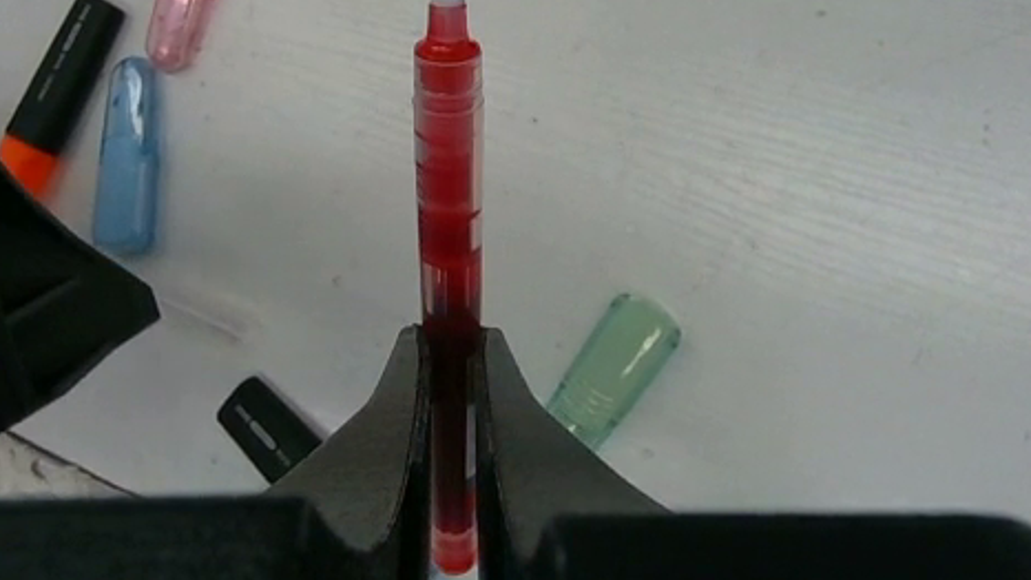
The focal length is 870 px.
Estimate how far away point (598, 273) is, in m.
0.321
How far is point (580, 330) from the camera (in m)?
0.320
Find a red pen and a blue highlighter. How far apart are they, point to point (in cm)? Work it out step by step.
Red pen: at (445, 56), depth ≈ 11.5 cm
Blue highlighter: at (127, 187), depth ≈ 36.7 cm
Difference across the image ≈ 14.1 cm
Depth difference = 36.7 − 11.5 = 25.2 cm
Distance = √(difference across the image² + depth difference²) = √(14.1² + 25.2²) = 28.9 cm
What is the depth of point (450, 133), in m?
0.119
